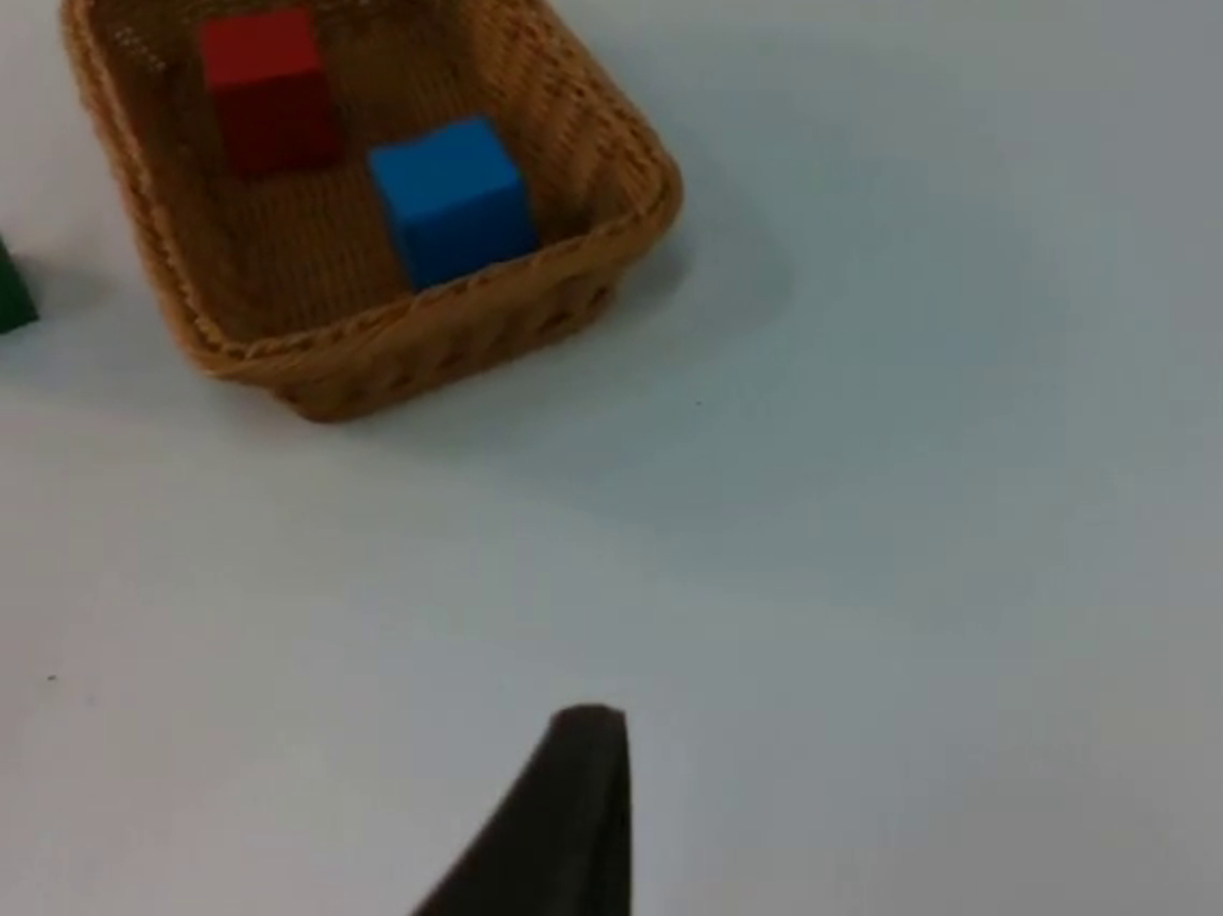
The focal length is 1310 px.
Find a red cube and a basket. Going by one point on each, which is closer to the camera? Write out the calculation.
Red cube: at (267, 87), depth ≈ 56.4 cm
Basket: at (463, 338), depth ≈ 50.2 cm
Comparison: 50.2 < 56.4
Answer: basket
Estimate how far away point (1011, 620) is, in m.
0.45
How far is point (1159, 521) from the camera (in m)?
0.47
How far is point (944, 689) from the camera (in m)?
0.43
